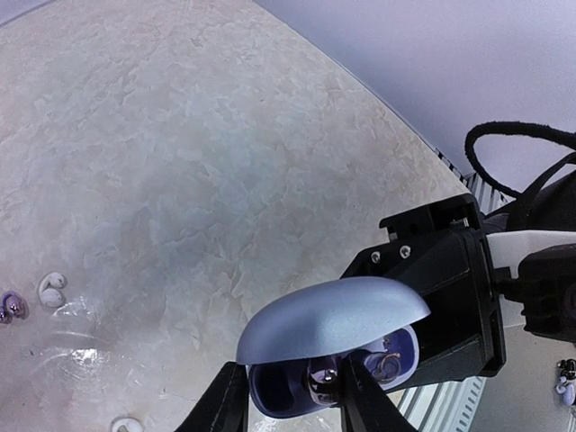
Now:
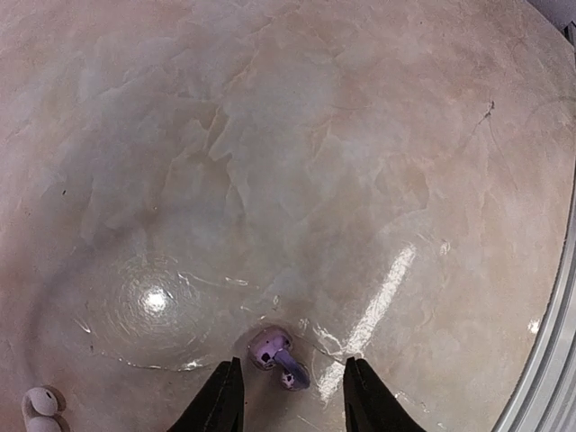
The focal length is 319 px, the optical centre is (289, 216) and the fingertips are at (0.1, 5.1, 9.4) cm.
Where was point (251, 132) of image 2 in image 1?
[253, 283]
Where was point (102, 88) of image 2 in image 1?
[166, 239]
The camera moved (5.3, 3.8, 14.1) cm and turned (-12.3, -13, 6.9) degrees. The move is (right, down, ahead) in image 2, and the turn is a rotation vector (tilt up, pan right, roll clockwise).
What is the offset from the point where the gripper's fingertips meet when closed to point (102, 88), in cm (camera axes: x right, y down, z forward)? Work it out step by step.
Same point in image 1: (166, 239)
Lens distortion: too large to triangulate
Estimated depth ~ 13.8 cm
Right of the camera ~ -9.8 cm
Down from the camera ~ -6.7 cm
From the fingertips = (right, down, depth) - fingertips = (-9.8, -6.7, 13.8) - (0.1, 5.1, 9.4) = (-9.9, -11.8, 4.4) cm
Is that point where the fingertips would close? no
